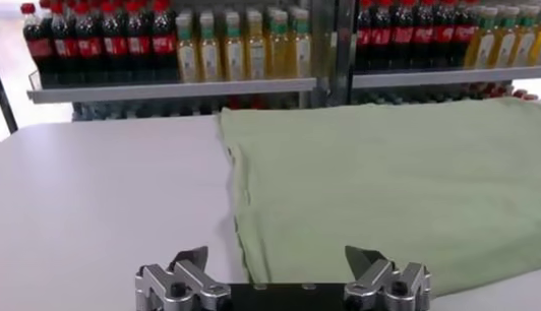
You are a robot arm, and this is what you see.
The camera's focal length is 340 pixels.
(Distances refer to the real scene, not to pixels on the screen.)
[request] how far is it the point at 36,185 to the point at 99,289
[reply] approximately 0.20 m
[request] how far is it the point at 280,90 to the point at 175,144
[reply] approximately 0.67 m
[request] how far is it the point at 182,99 to the point at 132,59
[reply] approximately 0.30 m
[request] Given the point at 19,41 and the point at 280,90, return the one farther from the camera.
[reply] the point at 19,41
[request] Figure out the depth difference between the point at 132,59 and the closer point at 99,289
[reply] approximately 0.77 m
